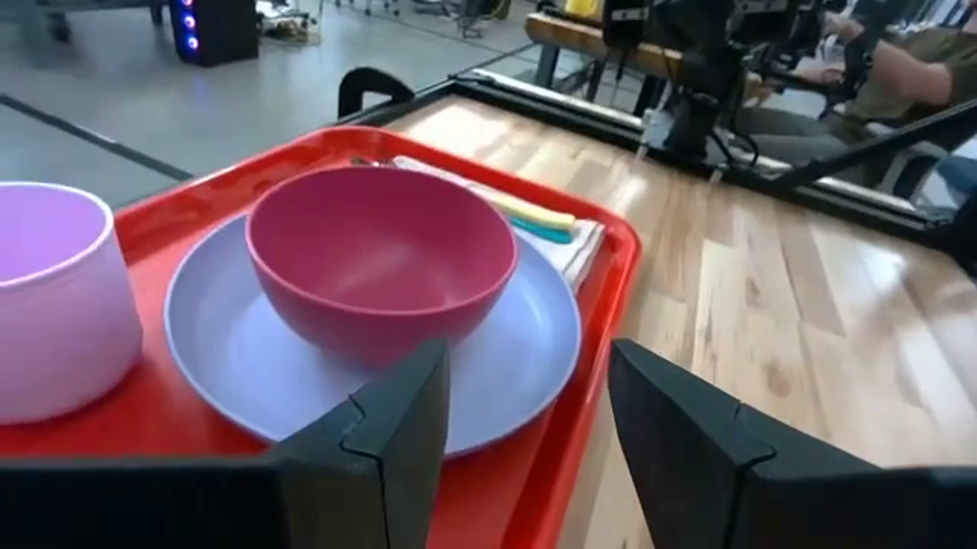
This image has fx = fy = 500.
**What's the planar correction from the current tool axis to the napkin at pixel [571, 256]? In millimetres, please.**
Aligning the claw with the napkin at pixel [571, 256] in gripper coordinates takes 58mm to the right and 73mm down.

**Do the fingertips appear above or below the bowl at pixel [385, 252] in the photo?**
In the photo, the fingertips are below the bowl at pixel [385, 252].

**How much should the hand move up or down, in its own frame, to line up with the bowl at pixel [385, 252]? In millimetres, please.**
In the gripper's frame, the vertical correction needed to align with the bowl at pixel [385, 252] is 43mm down.

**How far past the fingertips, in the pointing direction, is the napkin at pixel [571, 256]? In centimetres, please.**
31.4cm more.

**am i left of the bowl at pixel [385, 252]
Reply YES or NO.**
NO.

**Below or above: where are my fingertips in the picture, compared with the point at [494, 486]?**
In the picture, the fingertips are above the point at [494, 486].

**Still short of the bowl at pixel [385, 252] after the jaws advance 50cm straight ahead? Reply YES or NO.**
NO.

